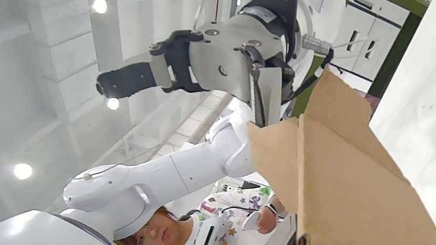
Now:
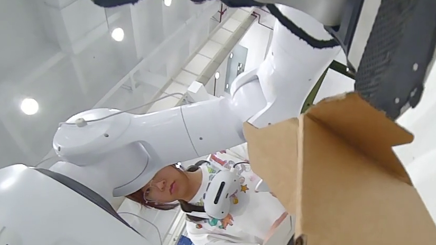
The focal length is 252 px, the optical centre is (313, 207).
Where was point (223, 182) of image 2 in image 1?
[212, 227]
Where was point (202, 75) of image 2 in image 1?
[193, 136]
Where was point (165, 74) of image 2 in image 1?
[157, 137]
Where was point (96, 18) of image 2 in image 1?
[93, 89]
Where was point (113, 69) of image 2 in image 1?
[107, 134]
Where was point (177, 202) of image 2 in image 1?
out of view
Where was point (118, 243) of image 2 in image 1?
out of view
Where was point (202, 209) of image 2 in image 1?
out of view
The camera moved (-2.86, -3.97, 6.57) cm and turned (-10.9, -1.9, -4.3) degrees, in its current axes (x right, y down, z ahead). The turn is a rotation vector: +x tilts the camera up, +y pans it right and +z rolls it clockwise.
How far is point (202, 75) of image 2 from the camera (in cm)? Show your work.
Same point in image 1: (193, 136)
Lens distortion: small
Without the rotation = (193, 136) rotated by (10.9, 1.9, 4.3) degrees = (202, 73)
Parallax in y = 73 - 75 = -2 px, too small to triangulate
Estimated depth ≈ 535.7 cm
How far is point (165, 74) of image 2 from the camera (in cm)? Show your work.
Same point in image 1: (157, 137)
Lens distortion: too large to triangulate
Estimated depth ≈ 509.3 cm
